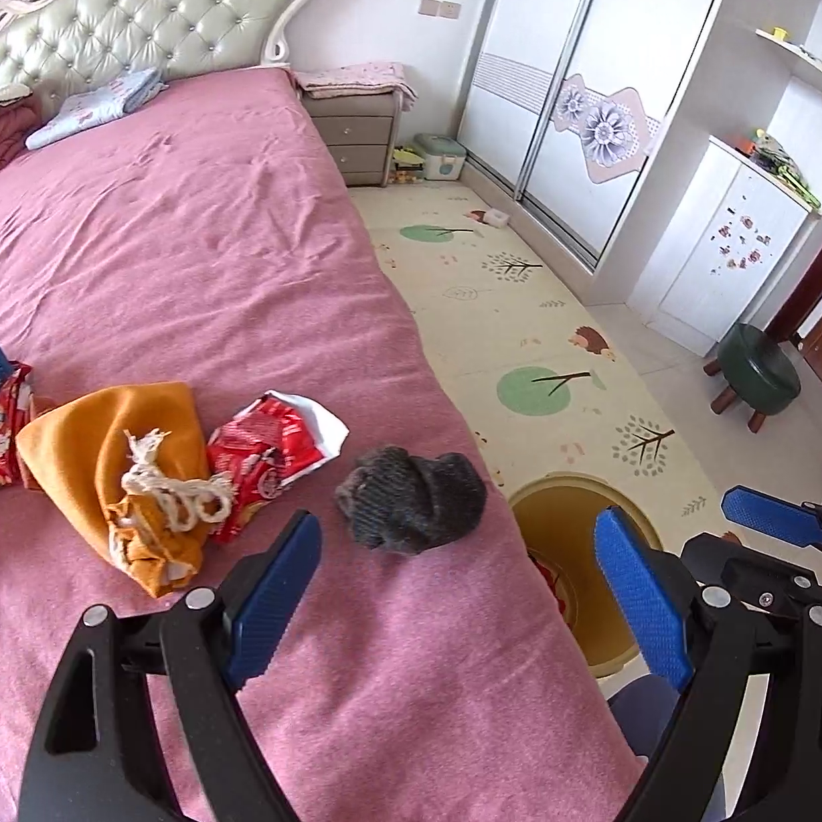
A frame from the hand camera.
- Of left or right, which half of the picture contains the red wrapper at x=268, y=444? Format: JSON
- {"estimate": "left"}
- Which way should the camera pan to bring the red wrapper to the middle of the frame: right or left? Format: JSON
- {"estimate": "left"}
